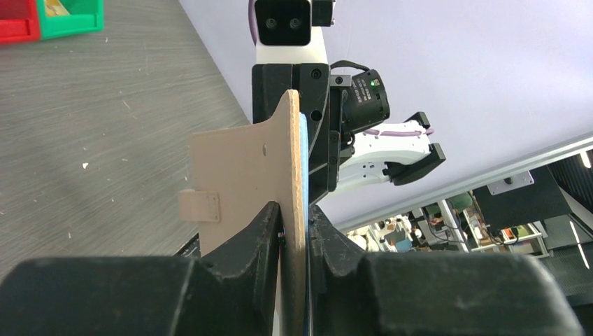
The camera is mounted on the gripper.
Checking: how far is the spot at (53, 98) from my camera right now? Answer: Roughly 43.7 centimetres from the viewpoint.
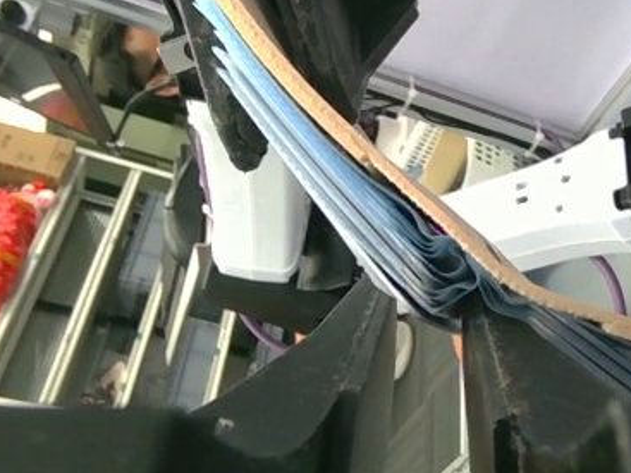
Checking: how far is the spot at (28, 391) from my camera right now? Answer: Roughly 383.4 centimetres from the viewpoint.
